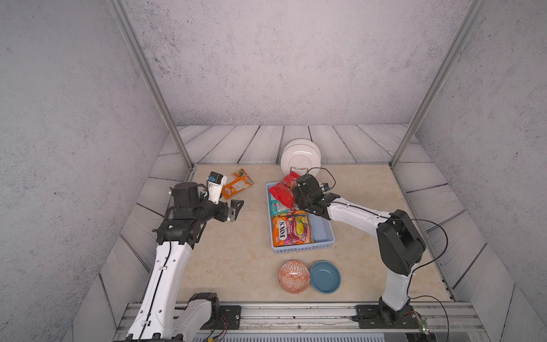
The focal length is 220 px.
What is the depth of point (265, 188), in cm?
101.4
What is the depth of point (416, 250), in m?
0.51
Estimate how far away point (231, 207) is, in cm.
66.4
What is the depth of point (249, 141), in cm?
114.5
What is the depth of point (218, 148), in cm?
119.3
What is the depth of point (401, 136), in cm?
113.2
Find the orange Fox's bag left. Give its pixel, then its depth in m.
(287, 230), 0.895 m
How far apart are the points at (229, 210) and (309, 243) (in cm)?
37.7
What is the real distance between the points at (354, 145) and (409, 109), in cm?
29.3
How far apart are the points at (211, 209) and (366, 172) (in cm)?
89.6
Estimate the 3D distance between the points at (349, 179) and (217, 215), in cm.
78.7
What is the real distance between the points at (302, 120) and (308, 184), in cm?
46.4
